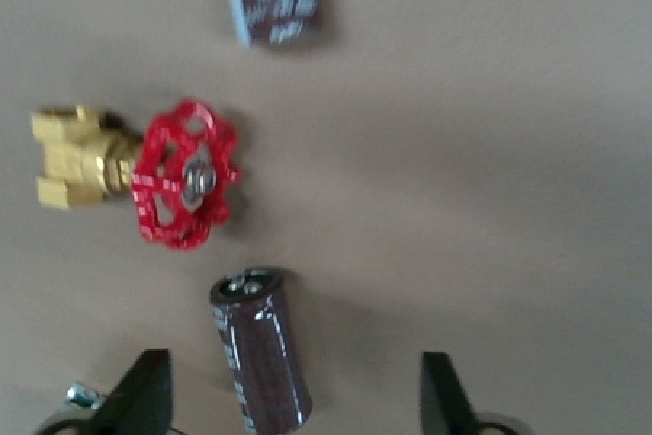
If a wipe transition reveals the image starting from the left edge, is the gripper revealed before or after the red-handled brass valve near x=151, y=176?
after
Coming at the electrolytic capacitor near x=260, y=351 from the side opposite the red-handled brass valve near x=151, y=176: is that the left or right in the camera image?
right
